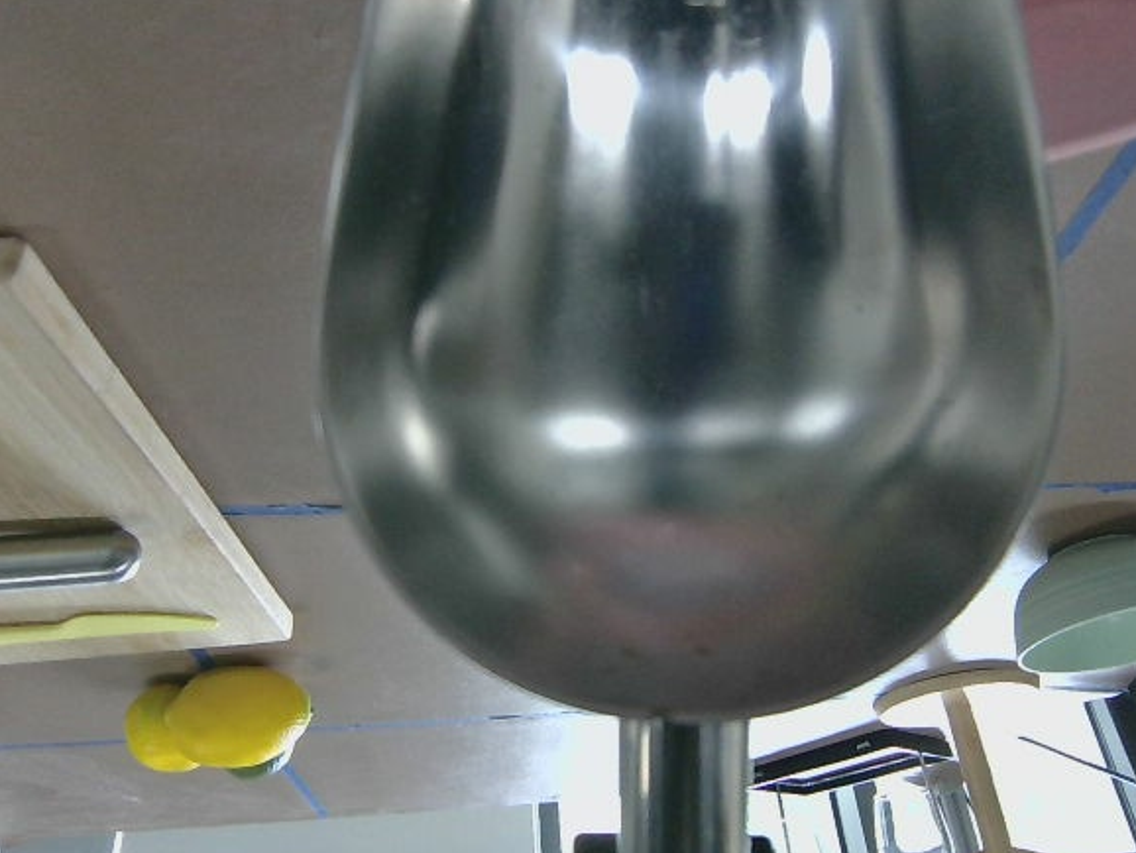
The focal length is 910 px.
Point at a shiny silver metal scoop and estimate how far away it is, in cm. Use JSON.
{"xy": [692, 339], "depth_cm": 9.5}
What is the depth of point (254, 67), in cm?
24.0
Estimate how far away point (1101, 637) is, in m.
0.603
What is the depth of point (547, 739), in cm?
87.9
